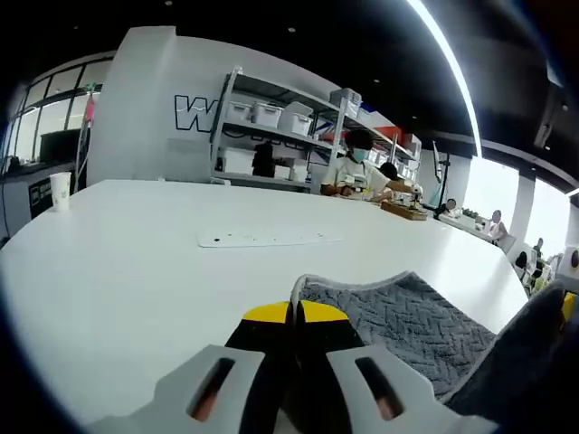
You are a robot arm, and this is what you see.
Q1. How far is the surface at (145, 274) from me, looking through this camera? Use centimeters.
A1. About 16.4 centimetres.

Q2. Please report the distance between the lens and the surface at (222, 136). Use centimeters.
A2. About 222.2 centimetres.

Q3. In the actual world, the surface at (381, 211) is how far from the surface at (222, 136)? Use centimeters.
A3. About 210.8 centimetres.

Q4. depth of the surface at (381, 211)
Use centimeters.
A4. About 107.5 centimetres.

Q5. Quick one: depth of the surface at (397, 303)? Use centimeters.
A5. About 17.5 centimetres.

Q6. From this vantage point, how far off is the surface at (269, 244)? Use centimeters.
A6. About 32.7 centimetres.

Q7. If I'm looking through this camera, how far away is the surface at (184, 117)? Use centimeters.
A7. About 187.5 centimetres.

